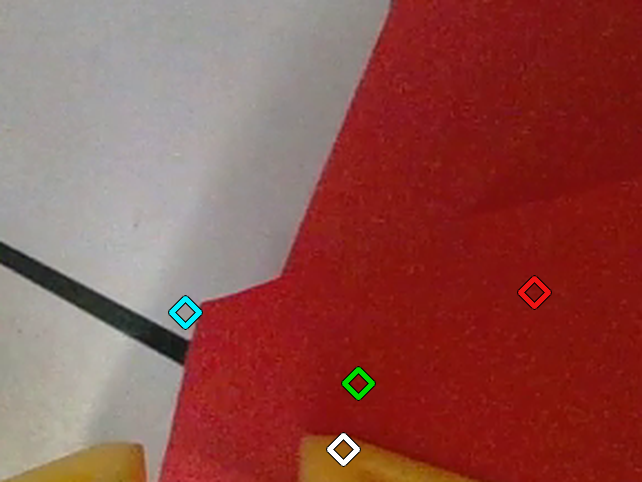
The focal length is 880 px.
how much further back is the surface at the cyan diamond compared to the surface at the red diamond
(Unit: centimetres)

About 3.8 centimeters

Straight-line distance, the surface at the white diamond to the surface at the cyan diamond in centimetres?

About 3.3 centimeters

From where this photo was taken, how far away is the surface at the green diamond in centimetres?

About 8.6 centimeters

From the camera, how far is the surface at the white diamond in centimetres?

About 8.7 centimeters

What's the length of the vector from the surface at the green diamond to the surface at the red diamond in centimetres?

About 2.1 centimeters

